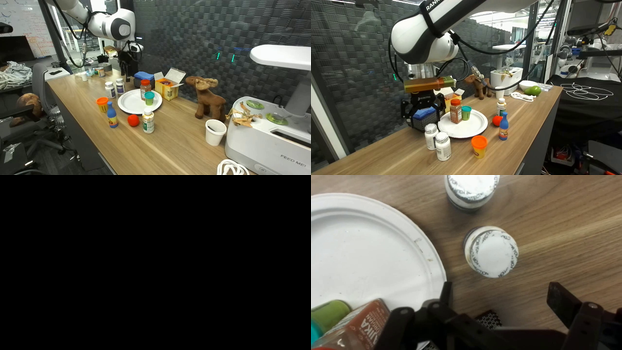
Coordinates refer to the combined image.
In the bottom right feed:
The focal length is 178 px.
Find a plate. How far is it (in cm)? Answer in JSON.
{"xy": [371, 255], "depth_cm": 21.9}
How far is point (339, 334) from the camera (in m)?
0.158
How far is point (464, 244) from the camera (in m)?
0.198
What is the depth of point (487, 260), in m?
0.145
